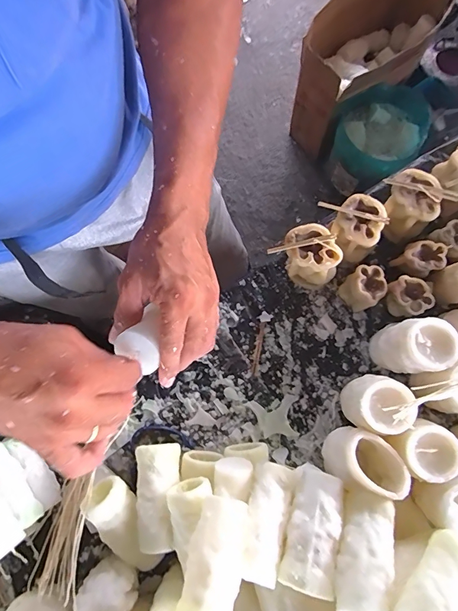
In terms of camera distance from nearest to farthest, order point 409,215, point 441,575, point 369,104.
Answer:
point 441,575, point 409,215, point 369,104

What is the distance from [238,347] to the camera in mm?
540

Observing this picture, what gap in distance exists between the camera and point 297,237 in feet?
1.610

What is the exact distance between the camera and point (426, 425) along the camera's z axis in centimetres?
42.3

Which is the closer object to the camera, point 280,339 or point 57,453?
point 57,453

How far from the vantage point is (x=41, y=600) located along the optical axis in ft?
1.376

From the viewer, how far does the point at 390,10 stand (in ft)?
3.717

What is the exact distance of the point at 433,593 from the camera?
13.67 inches

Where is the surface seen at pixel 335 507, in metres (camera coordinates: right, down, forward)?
(0.113, 0.215, 0.408)

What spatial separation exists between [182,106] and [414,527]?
52.1 centimetres

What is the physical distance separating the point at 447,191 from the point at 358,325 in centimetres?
20.3

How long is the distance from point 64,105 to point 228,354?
1.186ft

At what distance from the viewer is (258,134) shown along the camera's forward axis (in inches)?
51.88

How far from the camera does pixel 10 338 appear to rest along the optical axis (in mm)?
252

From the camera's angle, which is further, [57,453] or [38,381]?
[57,453]

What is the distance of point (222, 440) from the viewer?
1.700ft

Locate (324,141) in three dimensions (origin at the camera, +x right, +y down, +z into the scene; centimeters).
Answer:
(29.0, -49.8, 116.5)

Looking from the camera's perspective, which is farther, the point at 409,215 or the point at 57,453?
the point at 409,215

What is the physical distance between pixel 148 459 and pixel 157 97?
382 millimetres

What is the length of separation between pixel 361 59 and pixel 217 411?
3.838 ft

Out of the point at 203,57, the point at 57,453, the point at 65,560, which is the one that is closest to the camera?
the point at 57,453

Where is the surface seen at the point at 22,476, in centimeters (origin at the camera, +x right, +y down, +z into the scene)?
(-25.1, 20.7, 46.6)

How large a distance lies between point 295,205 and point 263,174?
6.18 inches
